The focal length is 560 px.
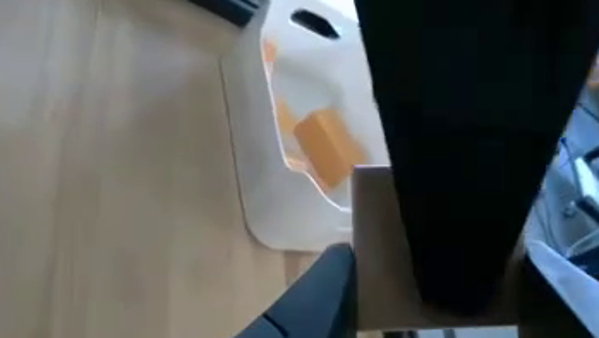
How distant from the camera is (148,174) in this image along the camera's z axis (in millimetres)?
374

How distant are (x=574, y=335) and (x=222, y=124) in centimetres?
38.8

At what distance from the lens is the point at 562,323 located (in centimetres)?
7.2

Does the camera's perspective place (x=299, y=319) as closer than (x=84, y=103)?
Yes

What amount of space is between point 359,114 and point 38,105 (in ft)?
0.897

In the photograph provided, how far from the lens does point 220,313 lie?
359mm

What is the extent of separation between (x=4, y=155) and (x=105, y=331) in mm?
109

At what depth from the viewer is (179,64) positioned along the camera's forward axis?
0.440m

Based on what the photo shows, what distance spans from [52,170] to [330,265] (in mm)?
278

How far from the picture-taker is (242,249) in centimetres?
39.4

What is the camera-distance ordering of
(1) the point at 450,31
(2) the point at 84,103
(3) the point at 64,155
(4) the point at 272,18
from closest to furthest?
(1) the point at 450,31
(3) the point at 64,155
(2) the point at 84,103
(4) the point at 272,18

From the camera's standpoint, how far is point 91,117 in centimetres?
36.7

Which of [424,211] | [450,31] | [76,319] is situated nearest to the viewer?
[450,31]

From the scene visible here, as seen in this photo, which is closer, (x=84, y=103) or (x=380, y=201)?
(x=380, y=201)

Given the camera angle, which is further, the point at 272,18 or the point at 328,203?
the point at 272,18

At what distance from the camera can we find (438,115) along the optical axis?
0.067 metres

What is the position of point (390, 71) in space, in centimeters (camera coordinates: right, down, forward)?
(1.1, -1.2, 6.6)

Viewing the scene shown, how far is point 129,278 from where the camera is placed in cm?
33.2

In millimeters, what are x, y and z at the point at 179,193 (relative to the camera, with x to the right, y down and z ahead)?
(-78, 16, 383)

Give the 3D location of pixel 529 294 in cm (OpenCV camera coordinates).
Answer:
(3.7, 2.0, 8.5)

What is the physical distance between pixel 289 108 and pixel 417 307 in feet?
1.321

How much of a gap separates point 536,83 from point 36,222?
305 mm

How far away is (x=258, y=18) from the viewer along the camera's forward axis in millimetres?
439
